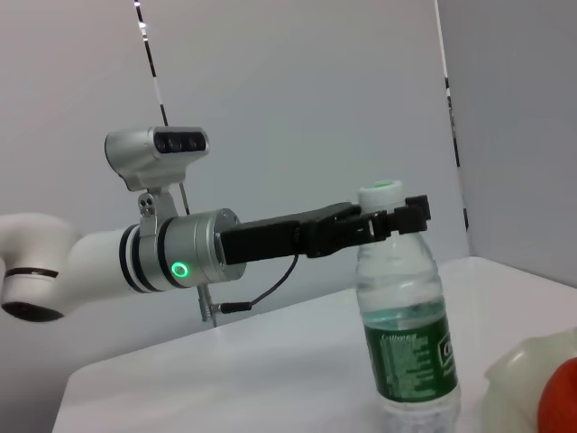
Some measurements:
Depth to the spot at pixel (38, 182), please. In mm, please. Its depth is about 691mm.
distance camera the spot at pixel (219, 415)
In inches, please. I'd say 20.3in.
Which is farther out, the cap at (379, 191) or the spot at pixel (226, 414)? The spot at pixel (226, 414), I'd say.
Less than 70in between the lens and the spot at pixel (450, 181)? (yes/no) yes
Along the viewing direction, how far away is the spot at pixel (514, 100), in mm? 669mm from the camera.
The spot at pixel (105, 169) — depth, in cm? Close to 70.8cm.
